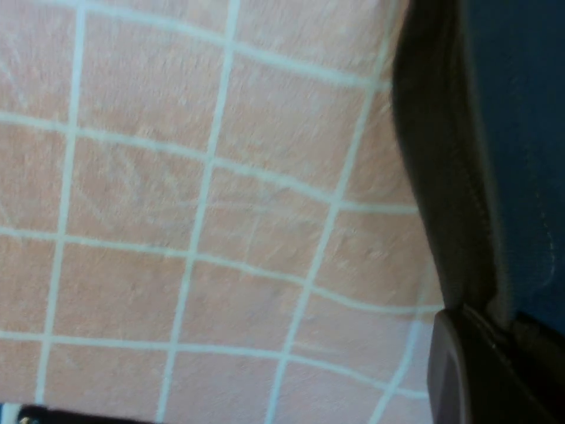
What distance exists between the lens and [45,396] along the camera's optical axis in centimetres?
21.9

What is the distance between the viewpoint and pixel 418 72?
19.2 cm

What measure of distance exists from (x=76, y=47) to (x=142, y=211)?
0.061m

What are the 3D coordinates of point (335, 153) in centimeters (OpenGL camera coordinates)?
(2.0, 2.2, -20.1)

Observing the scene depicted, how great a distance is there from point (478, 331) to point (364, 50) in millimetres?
117

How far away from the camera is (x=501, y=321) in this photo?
0.110 meters

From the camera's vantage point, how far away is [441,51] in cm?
19.1

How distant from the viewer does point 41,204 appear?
193 millimetres

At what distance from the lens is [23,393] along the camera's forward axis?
21.6 cm

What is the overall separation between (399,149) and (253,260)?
72mm

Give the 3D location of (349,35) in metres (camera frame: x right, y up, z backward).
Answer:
(0.023, 0.061, -0.186)

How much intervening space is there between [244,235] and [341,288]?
0.048m

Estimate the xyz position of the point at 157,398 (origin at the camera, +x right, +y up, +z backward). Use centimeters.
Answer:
(-5.4, -8.1, -22.9)

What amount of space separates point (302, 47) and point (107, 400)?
0.164 meters

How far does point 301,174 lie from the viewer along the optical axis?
20.2cm

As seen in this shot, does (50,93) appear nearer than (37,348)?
Yes

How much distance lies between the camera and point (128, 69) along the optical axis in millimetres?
180

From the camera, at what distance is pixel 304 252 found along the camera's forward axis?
0.704 feet
